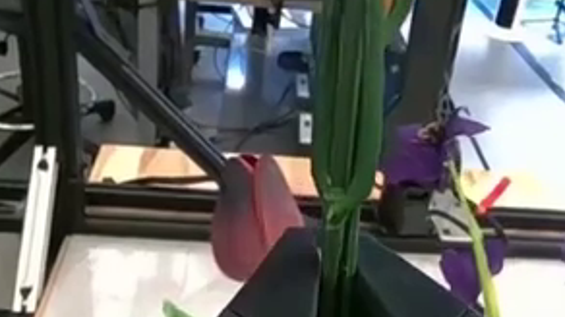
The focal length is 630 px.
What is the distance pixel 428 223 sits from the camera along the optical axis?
671mm

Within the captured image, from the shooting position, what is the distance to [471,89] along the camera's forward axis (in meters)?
3.06

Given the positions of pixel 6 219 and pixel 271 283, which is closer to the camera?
pixel 271 283

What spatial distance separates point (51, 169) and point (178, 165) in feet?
0.60

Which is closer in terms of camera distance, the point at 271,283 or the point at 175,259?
the point at 271,283

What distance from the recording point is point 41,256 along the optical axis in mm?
565

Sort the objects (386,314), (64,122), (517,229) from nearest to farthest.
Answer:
(386,314) → (64,122) → (517,229)

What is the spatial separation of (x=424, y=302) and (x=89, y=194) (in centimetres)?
63.3

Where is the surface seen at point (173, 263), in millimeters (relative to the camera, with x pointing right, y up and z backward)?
(-107, -103, -613)

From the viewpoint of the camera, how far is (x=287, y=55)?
2.64 meters

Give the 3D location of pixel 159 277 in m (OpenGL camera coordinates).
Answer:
(-0.117, -0.113, -0.596)

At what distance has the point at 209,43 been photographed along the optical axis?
2.75 metres

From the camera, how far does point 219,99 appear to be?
2.42 metres

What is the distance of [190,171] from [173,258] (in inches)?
5.58

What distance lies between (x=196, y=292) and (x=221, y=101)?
73.07 inches

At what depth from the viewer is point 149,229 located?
0.64 m

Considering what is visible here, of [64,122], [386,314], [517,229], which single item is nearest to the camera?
[386,314]

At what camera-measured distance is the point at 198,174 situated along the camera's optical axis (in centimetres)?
72.6

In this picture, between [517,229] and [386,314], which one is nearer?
[386,314]

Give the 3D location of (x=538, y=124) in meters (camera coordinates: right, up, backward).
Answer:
(1.158, 0.154, -2.826)

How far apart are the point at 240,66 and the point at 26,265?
218.0cm

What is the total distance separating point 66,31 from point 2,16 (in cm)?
149.6

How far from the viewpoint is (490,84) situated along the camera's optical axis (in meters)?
3.15
